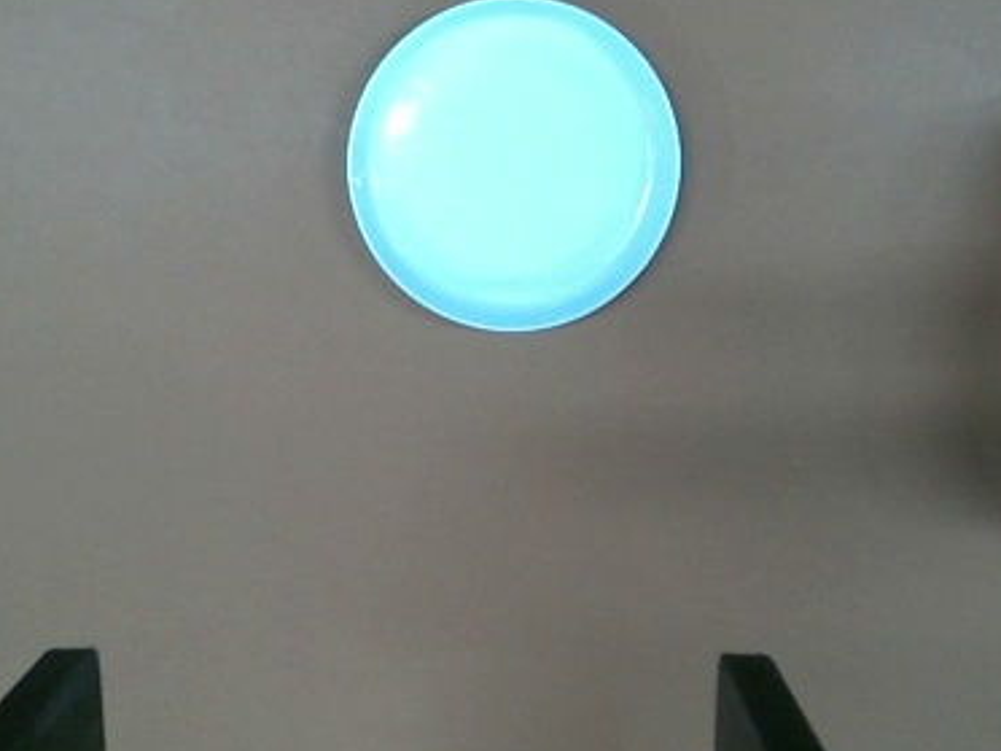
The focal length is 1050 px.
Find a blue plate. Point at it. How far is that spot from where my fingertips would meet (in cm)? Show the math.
Where the fingertips would meet: at (408, 712), depth ≈ 16.4 cm
Blue plate: at (515, 144), depth ≈ 59.2 cm
Ahead = object depth - fingertip depth = 59.2 - 16.4 = 42.8 cm
Right of the fingertips ≈ 3.4 cm
Down from the fingertips ≈ -16.1 cm
Straight-line distance = √(ahead² + right² + down²) = √(42.8² + 3.4² + (-16.1)²) = 45.9 cm
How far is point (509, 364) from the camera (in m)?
0.62
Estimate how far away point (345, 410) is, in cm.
62.0
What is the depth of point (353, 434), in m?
0.62
